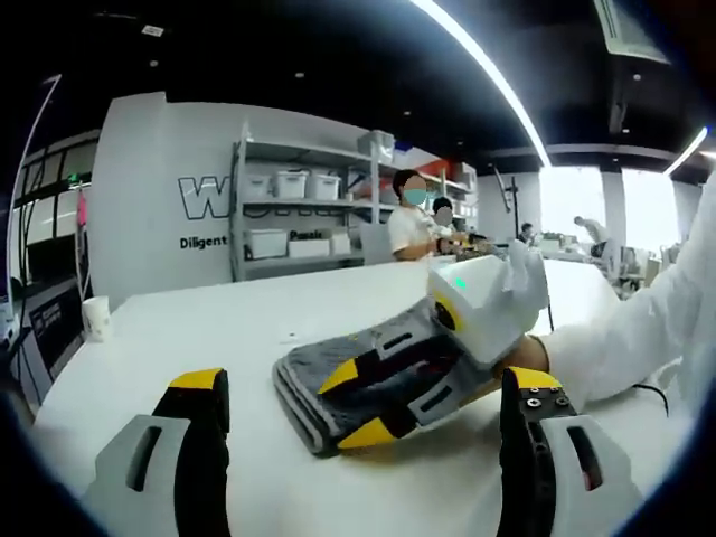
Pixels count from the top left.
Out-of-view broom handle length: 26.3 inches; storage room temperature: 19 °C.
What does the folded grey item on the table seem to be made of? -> It seems to be made of soft fabric, like a towel.
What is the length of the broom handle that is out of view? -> The broom handle is 26.3 inches long.
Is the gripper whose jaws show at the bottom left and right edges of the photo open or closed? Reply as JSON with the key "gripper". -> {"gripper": "open"}
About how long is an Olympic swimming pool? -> 50 metres
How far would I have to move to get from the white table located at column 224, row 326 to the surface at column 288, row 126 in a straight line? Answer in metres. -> The vector from the white table located at column 224, row 326 to the surface at column 288, row 126 has a length of 2.91 m.
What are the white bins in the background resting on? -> On the grey shelves
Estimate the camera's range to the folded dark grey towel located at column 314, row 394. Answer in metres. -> The range from the camera to the folded dark grey towel located at column 314, row 394 is 0.20 m.
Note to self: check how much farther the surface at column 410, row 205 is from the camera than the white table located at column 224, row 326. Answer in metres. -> The offset in depth of the surface at column 410, row 205 relative to the white table located at column 224, row 326 is 1.32 m.
